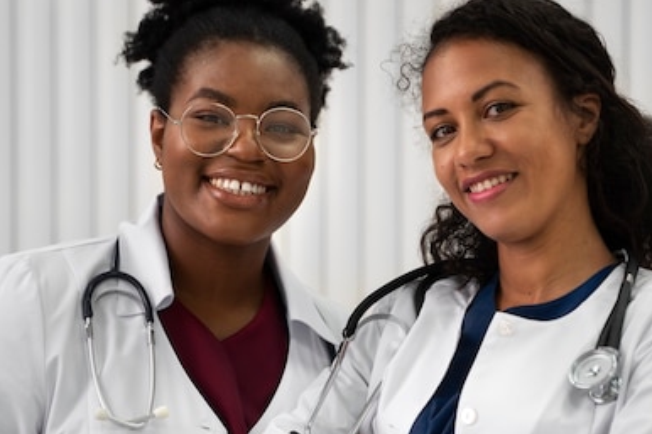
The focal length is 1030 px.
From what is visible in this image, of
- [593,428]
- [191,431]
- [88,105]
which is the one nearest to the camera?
[593,428]

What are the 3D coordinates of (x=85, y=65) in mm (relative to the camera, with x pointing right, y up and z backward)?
(-612, 386, -2675)

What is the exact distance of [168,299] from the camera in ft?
5.37

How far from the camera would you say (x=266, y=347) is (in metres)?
1.72

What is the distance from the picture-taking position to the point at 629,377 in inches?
50.3

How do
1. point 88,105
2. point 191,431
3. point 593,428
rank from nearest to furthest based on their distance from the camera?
1. point 593,428
2. point 191,431
3. point 88,105

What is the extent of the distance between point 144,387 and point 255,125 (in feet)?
1.45

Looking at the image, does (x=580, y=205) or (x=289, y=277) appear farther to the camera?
(x=289, y=277)

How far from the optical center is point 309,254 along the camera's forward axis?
106 inches

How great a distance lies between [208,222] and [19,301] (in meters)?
0.31

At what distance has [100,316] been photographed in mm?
1617

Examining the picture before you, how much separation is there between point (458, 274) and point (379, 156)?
1137mm

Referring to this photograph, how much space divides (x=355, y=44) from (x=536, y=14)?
131 centimetres

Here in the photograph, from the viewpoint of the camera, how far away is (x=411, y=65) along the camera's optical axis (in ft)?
5.47

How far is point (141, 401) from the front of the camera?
1.56m

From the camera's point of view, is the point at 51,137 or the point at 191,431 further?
the point at 51,137

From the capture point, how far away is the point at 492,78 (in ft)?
4.55

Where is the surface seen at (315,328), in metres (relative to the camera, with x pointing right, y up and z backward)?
(-0.02, -0.19, -1.73)

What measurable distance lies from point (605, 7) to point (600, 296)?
1.54 meters

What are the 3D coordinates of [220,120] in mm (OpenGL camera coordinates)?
(-166, 151, -1644)

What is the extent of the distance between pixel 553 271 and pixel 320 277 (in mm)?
1317

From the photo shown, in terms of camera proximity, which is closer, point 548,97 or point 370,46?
point 548,97

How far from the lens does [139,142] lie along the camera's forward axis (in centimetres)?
269
